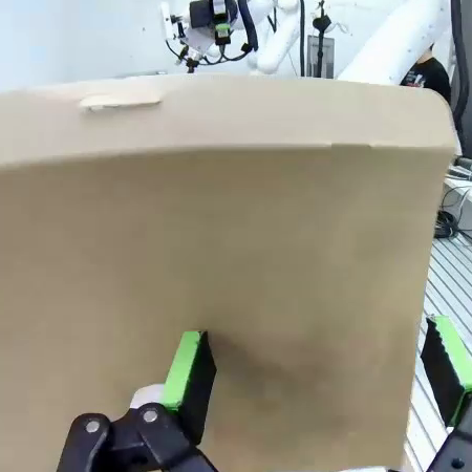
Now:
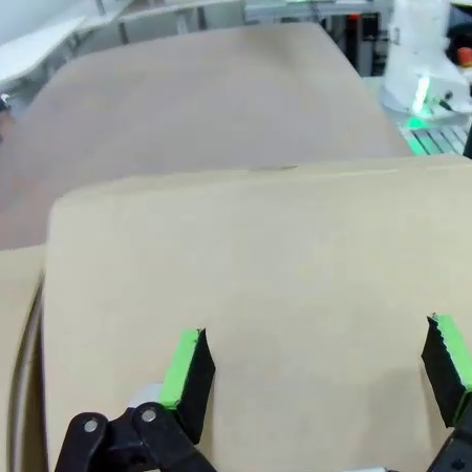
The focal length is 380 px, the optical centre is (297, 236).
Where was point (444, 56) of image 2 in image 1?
hidden
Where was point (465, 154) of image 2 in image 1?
hidden
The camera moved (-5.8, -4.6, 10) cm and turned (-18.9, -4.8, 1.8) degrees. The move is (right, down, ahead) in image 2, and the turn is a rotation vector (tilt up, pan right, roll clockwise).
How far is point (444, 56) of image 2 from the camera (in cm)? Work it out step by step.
Same point in image 1: hidden, so can't triangulate
Depth by eye ≈ 67.4 cm
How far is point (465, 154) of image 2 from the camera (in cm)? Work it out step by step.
Same point in image 1: hidden, so can't triangulate
Depth by eye ≈ 61.6 cm
